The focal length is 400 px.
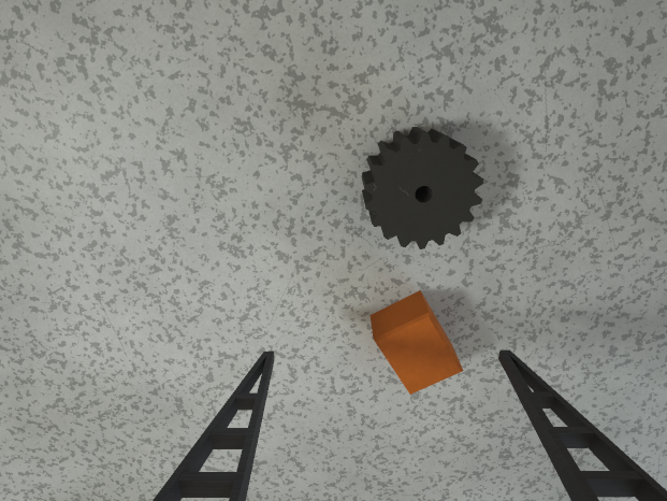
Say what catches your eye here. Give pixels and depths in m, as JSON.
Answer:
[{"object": "block", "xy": [415, 343], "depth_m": 0.164}, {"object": "gear", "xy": [414, 172], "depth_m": 0.137}]

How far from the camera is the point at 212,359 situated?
0.193 m

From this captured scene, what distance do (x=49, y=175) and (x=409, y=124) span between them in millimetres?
142

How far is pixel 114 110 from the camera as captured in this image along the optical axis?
0.150 m

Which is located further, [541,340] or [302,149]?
[541,340]

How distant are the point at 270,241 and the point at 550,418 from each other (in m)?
0.168

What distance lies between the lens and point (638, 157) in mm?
154

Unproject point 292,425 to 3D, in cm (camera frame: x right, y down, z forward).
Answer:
(-2.1, 9.0, 20.9)

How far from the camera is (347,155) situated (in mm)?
155

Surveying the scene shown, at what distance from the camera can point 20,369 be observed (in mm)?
197

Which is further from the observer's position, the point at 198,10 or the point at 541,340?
the point at 541,340

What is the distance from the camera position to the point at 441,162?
136 millimetres

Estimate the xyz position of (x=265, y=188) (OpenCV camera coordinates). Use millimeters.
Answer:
(-27, -25, 161)

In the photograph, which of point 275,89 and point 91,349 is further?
point 91,349

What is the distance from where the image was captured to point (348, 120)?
5.92 inches

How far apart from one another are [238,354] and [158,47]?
0.132 metres

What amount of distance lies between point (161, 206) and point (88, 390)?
108 mm

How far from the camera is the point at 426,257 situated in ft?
0.562
